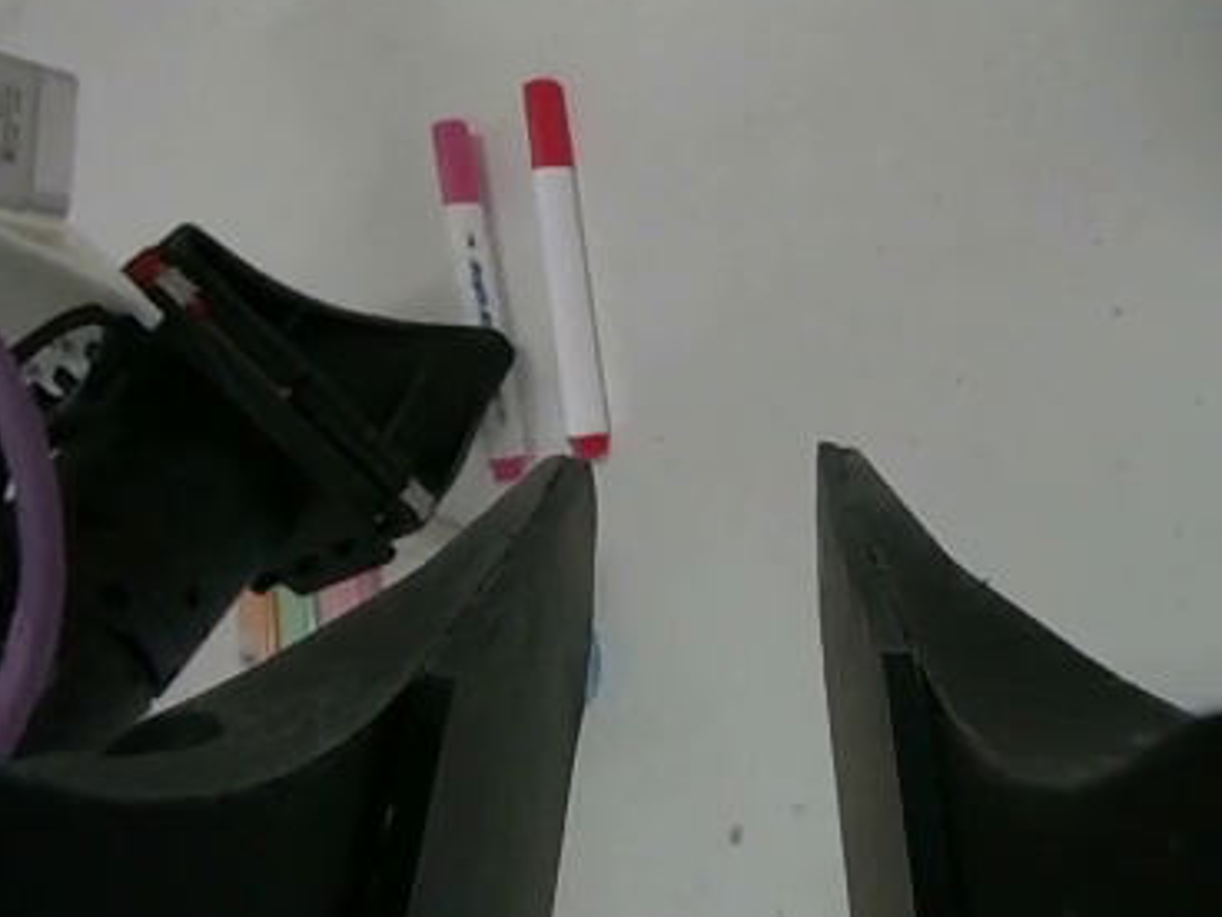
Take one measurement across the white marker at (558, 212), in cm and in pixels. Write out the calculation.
Physical size ≈ 12.2 cm
Edge pixels: (541, 80), (591, 458)
Apparent size = √((591 - 541)² + (458 - 80)²) = 381 px
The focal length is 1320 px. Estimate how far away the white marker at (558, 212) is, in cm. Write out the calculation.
Depth = focal length · physical size / apparent size = 1320 · 12.2 / 381 = 42.3 cm
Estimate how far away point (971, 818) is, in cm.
4.9
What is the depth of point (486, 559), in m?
0.108
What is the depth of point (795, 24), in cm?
37.0
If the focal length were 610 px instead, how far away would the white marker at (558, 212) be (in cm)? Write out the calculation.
Depth = focal length · physical size / apparent size = 610 · 12.2 / 381 = 19.5 cm
